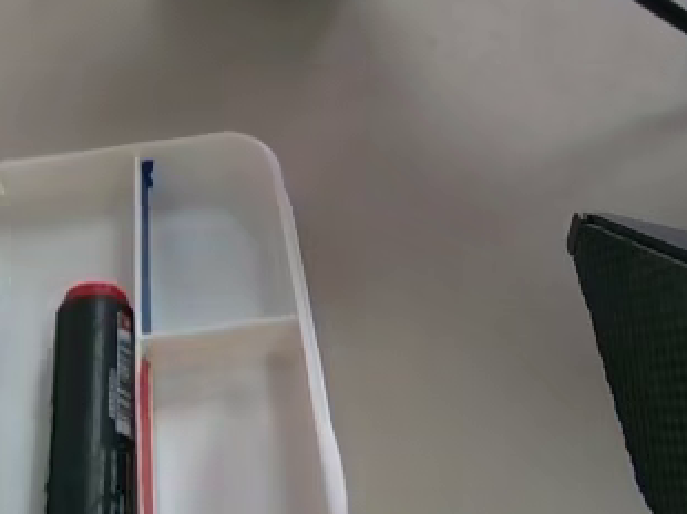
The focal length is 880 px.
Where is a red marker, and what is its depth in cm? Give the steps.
Pixel: (87, 506)
Endpoints: (47, 492), (136, 492)
Size in the image = 136 − 47 = 89 px
True size ≈ 1.6 cm
Distance = focal length × true size / size in the image = 880 × 1.6 / 89 = 15.8 cm
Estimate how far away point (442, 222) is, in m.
0.207
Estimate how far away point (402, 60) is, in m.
0.247
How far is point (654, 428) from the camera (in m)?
0.084
